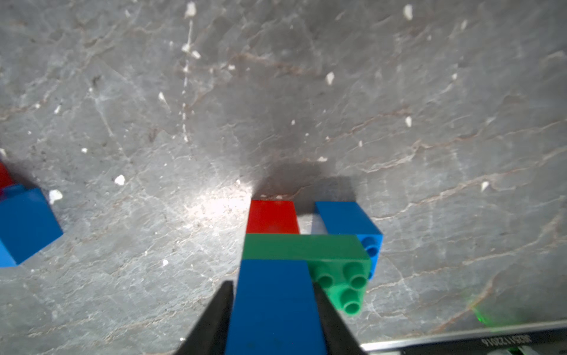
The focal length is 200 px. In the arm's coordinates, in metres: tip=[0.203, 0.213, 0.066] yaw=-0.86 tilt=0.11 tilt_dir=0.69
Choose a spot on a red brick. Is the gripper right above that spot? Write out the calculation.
Red brick: at (271, 216)
Spot straight below the gripper: (274, 219)
Gap right in the picture ≈ -0.001 m
Gap up in the picture ≈ 0.016 m
Picture right, in the arm's axes = (cos(yaw), sin(yaw)) = (cos(-0.86), sin(-0.86)) = (0.652, -0.758)
Picture up, in the arm's axes = (-sin(yaw), cos(yaw)) = (0.758, 0.652)
Move = gap right * picture right + gap up * picture up = -0.001 * (0.652, -0.758) + 0.016 * (0.758, 0.652) = (0.011, 0.011) m
New position = tip + move = (0.203, 0.213) + (0.011, 0.011) = (0.214, 0.224) m
Distance to move = sqrt(0.011^2 + 0.011^2) = 0.016 m
Lined up (within 0.02 m)? 0.016 < 0.02, so yes
